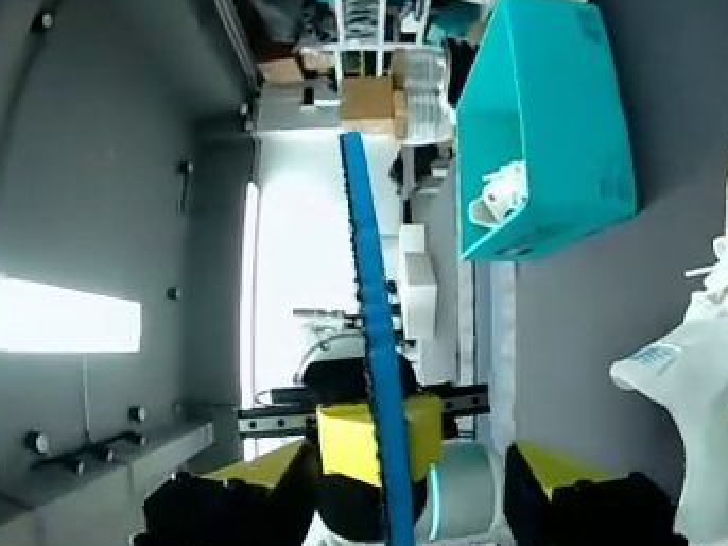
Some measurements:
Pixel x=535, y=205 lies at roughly 43.2 centimetres from the camera.
